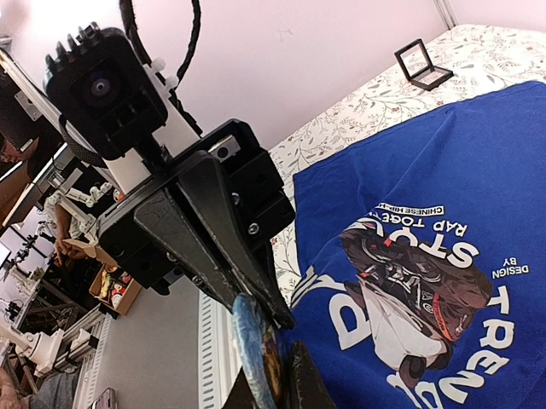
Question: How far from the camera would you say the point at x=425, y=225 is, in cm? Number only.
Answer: 29.1

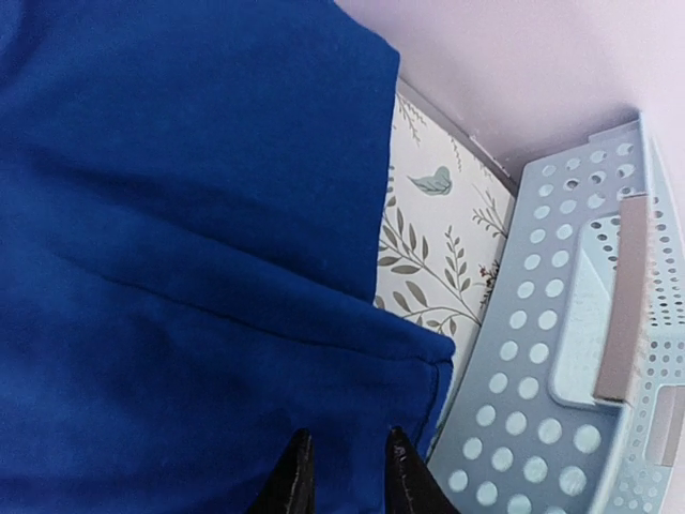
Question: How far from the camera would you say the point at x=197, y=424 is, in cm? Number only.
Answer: 9.5

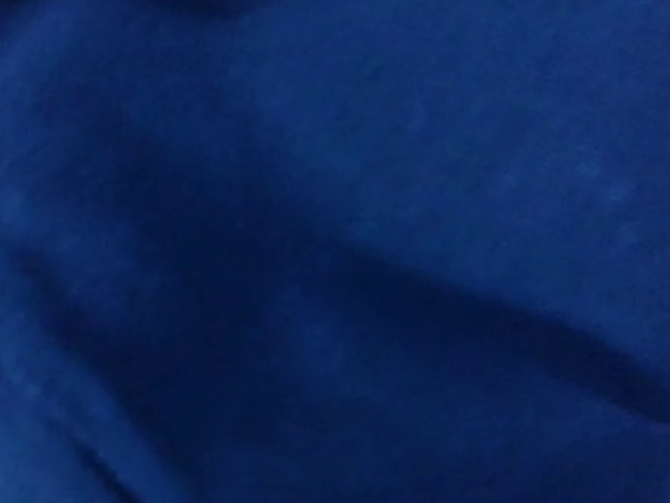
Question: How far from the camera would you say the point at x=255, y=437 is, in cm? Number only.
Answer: 9.8

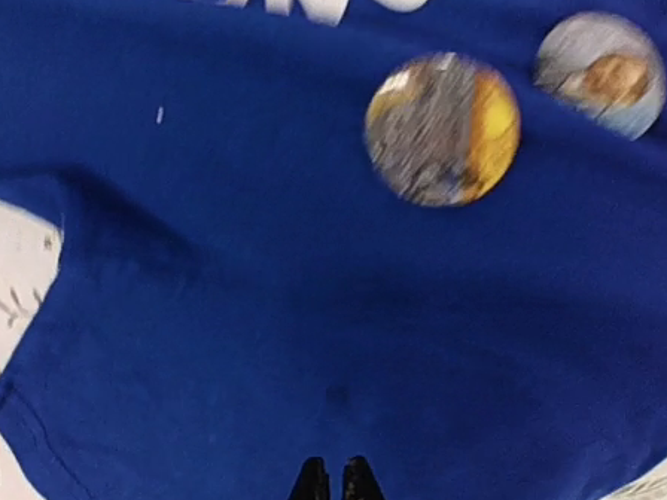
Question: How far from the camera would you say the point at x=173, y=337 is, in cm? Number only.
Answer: 15.1

